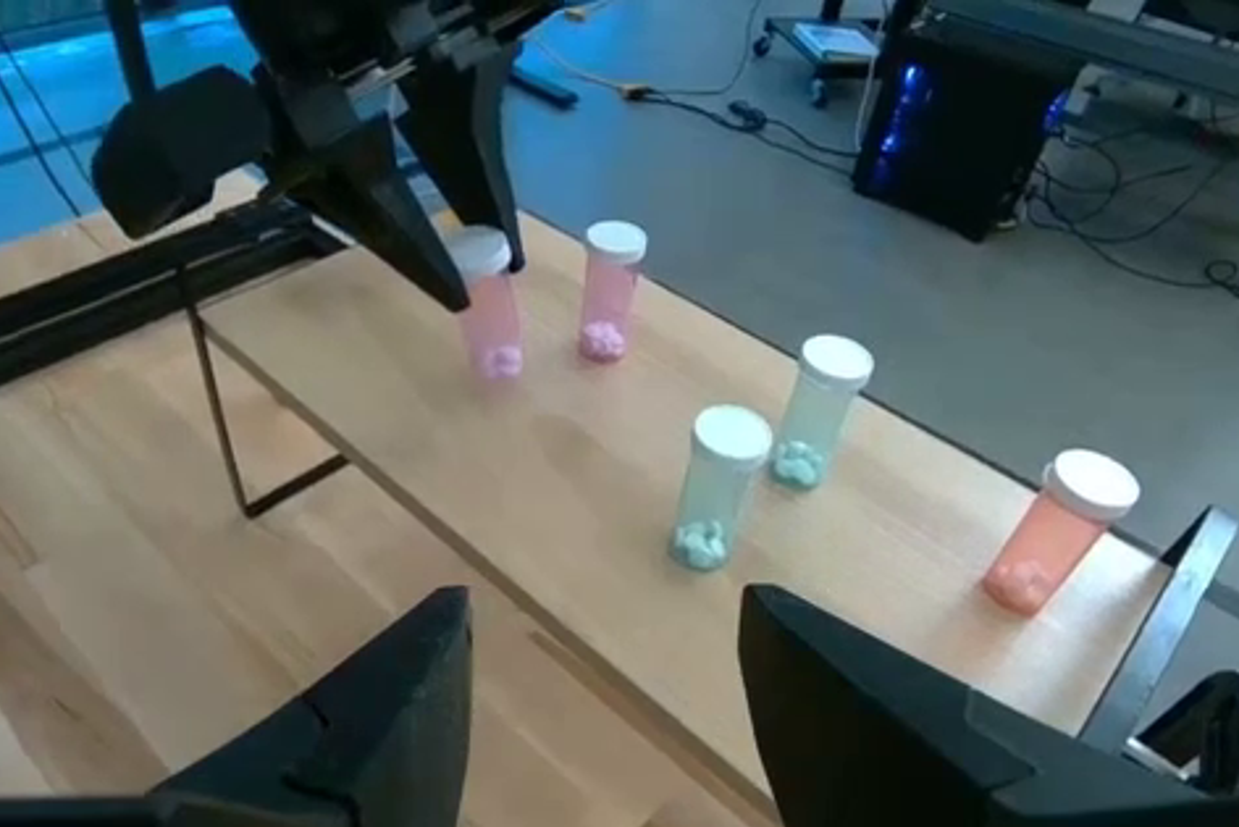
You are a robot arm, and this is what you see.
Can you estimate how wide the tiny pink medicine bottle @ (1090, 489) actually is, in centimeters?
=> Just about 2.4 cm.
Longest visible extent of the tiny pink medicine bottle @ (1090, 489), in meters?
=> My estimate is 0.065 m.
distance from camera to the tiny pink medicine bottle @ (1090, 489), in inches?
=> About 10.9 in.
